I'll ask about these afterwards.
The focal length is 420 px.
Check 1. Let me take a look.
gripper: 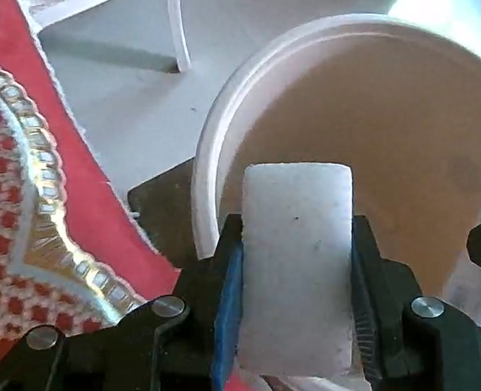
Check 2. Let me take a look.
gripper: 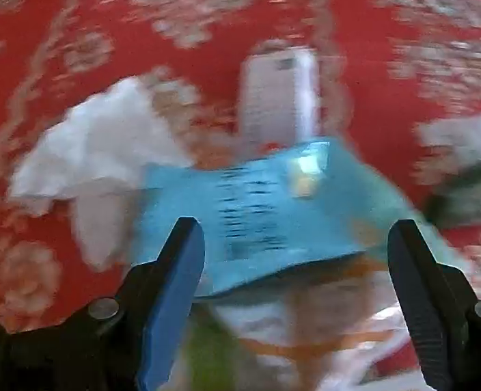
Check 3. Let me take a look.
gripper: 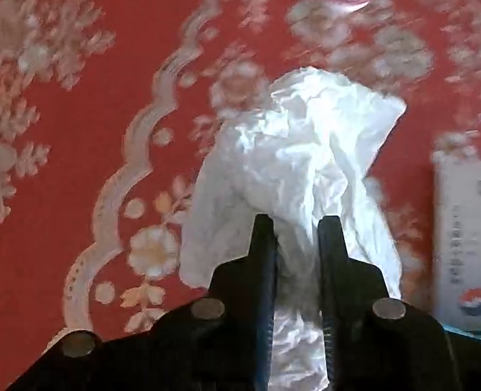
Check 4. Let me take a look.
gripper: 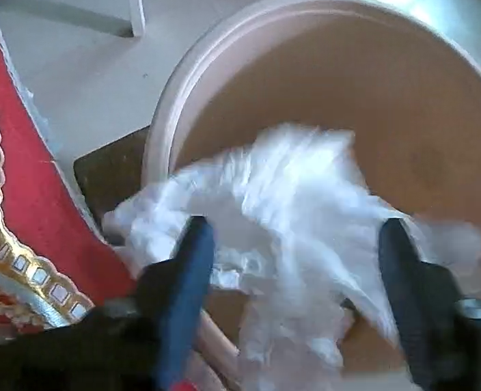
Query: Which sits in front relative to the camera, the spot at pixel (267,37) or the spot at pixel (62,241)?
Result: the spot at pixel (62,241)
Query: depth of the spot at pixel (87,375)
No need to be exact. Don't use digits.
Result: three inches
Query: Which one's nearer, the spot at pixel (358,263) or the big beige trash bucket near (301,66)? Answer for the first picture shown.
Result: the spot at pixel (358,263)
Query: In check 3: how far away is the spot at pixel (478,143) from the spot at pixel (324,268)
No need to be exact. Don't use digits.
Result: ten inches
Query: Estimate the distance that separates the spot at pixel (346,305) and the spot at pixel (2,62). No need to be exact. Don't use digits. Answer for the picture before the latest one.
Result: twelve inches
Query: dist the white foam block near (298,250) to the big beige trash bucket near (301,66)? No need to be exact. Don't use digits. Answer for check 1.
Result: eight inches
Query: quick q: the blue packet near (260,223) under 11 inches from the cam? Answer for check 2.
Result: yes
